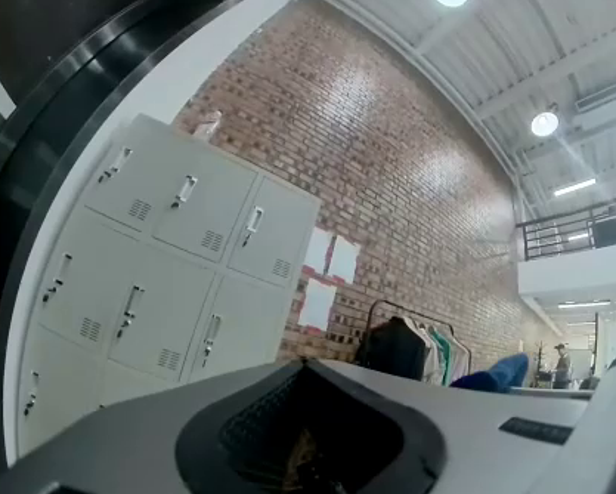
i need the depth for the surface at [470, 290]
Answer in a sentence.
From the look of it, the surface at [470, 290] is 7.4 feet from the camera.
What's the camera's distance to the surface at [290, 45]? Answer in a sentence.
From the look of it, the surface at [290, 45] is 5.7 feet from the camera.
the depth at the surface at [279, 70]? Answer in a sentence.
The estimated depth of the surface at [279, 70] from the camera is 5.3 feet.
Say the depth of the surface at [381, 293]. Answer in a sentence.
Along the camera's viewing axis, the surface at [381, 293] is 5.3 feet out.
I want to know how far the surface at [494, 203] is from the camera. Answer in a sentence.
The surface at [494, 203] sits 10.3 feet from the camera.
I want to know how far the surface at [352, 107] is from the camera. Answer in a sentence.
The camera sees the surface at [352, 107] at a depth of 6.2 feet.
